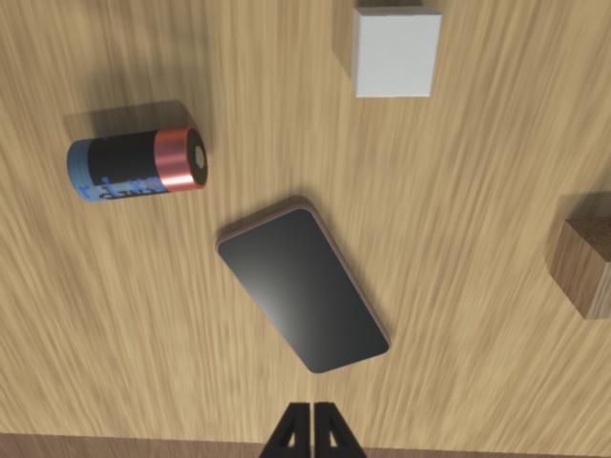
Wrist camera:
Is the phone within a radius of 11 cm around the gripper fingertips?

nope

Report fingertip-to-block near [394, 51] range. (Unit: cm) Tell me briefly.

I'd put it at 13.9 cm.

30 cm forward along the gripper axis — would that still leave it short of the battery?

nope

Estimate how much forward motion is left before the fingertips draw level with the point at [573, 297]. (Unit: cm) Tell me briefly.

11.8 cm along the approach axis.

Whether the point at [369, 52] is to the gripper's right.

yep

